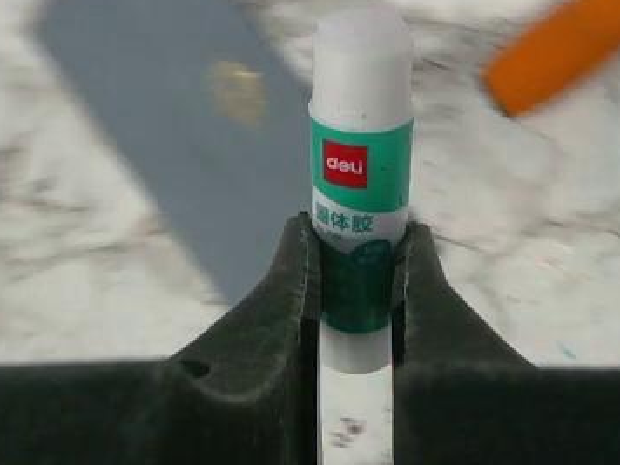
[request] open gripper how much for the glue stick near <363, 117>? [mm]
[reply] 18 mm
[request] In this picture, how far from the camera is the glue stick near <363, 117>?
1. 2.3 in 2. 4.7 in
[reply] 2
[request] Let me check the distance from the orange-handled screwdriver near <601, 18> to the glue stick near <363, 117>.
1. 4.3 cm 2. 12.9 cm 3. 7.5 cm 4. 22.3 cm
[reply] 2
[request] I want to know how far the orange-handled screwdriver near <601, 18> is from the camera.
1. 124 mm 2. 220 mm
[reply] 2
